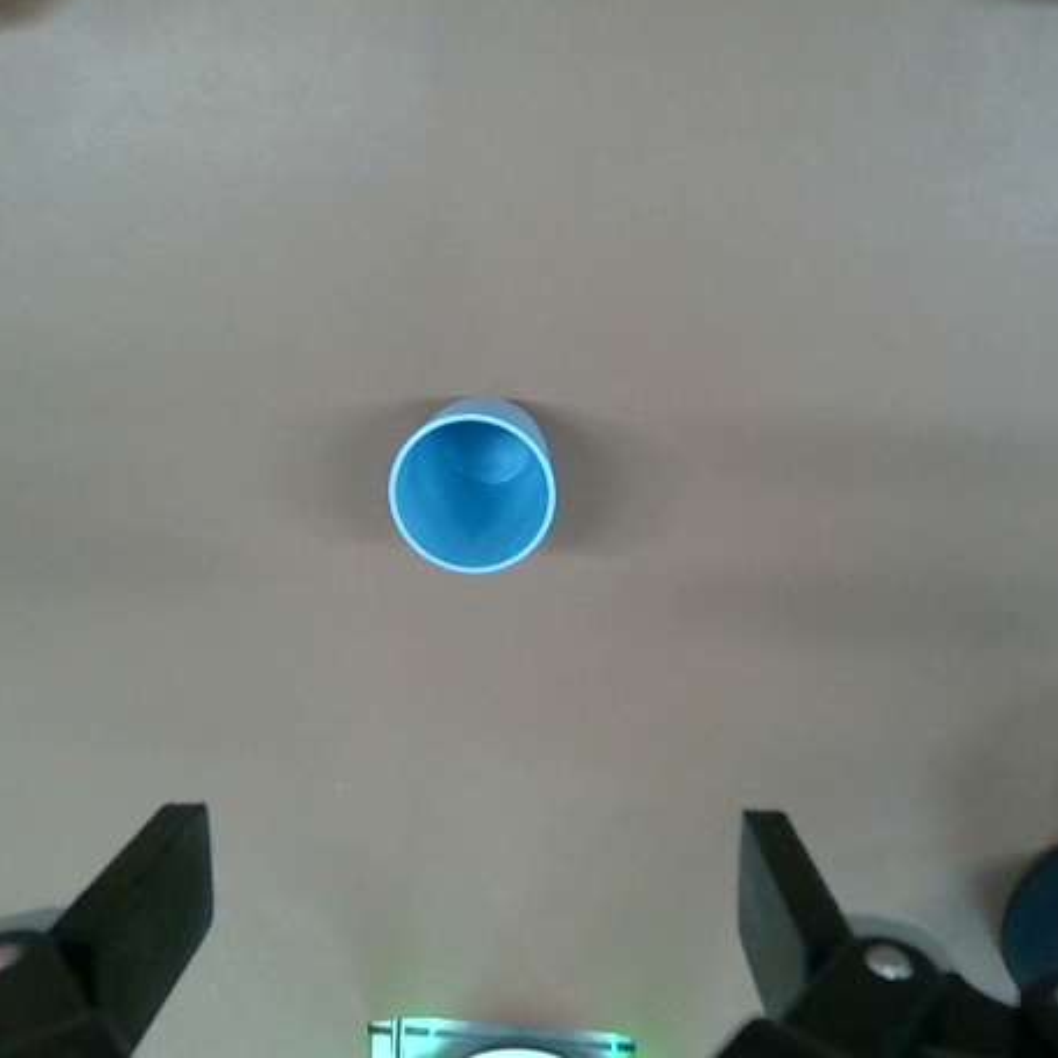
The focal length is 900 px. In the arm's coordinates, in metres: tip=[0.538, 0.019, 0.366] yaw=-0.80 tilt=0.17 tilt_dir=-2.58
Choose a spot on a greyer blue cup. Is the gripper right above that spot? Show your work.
Greyer blue cup: at (473, 487)
Spot straight below the gripper: (539, 429)
Offset right in the image: about -0.038 m
Offset up in the image: about -0.031 m
Image right, in the arm's axes = (cos(yaw), sin(yaw)) = (cos(-0.80), sin(-0.80)) = (0.697, -0.717)
Image up, in the arm's axes = (-sin(yaw), cos(yaw)) = (0.717, 0.697)
Move = offset right * image right + offset up * image up = -0.038 * (0.697, -0.717) + (-0.031) * (0.717, 0.697) = (-0.049, 0.006) m
New position = tip + move = (0.538, 0.019) + (-0.049, 0.006) = (0.489, 0.025) m
Distance to move = sqrt((-0.049)^2 + 0.006^2) = 0.049 m
Lined up (within 0.02 m)? 0.049 >= 0.02, so no
